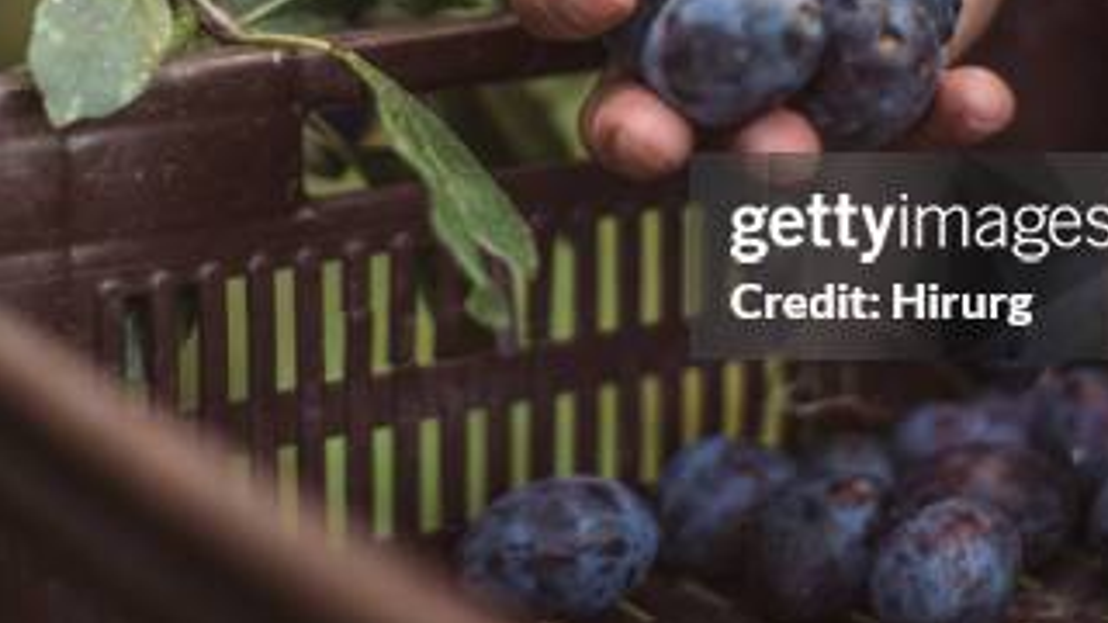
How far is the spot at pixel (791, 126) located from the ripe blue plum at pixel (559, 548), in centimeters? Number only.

11.1

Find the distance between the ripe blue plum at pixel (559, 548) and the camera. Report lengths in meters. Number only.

0.690

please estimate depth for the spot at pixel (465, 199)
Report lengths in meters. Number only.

0.639

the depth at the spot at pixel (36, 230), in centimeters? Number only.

64.2

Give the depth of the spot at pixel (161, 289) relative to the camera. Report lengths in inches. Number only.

25.9

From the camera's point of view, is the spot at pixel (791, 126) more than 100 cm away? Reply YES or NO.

NO

